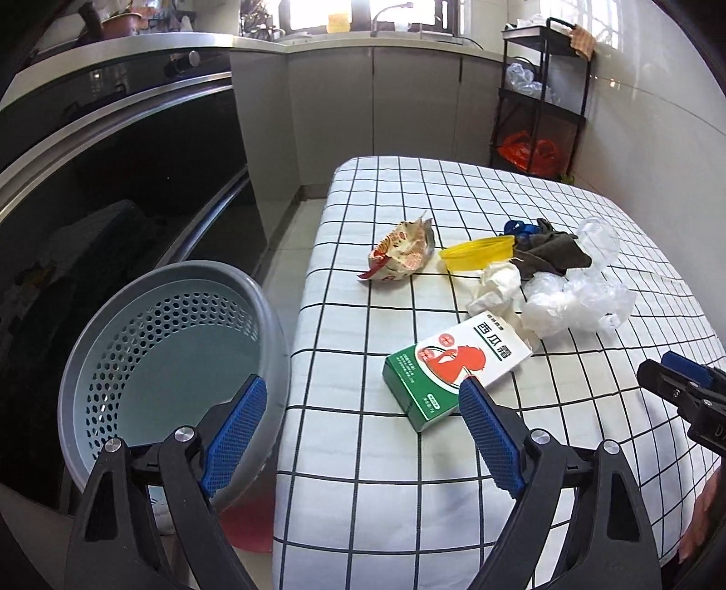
[INFO] farther object (the crumpled snack wrapper located at (404,250) | the surface at (217,423)): the crumpled snack wrapper located at (404,250)
[INFO] farther object (the yellow lid located at (477,253) | the grey perforated basket located at (168,345)): the grey perforated basket
[INFO] farther object (the surface at (371,105) | the surface at (221,367)): the surface at (371,105)
[INFO] farther object (the surface at (506,254) | the surface at (195,255)): the surface at (195,255)
[INFO] the surface at (204,180) distance from lens: 499 mm
[INFO] camera depth of the surface at (429,164): 465 mm
[INFO] the grey perforated basket located at (168,345) / the crumpled snack wrapper located at (404,250) distance: 320 mm
[INFO] the surface at (221,367) ↔ the surface at (195,255) distance: 301 mm
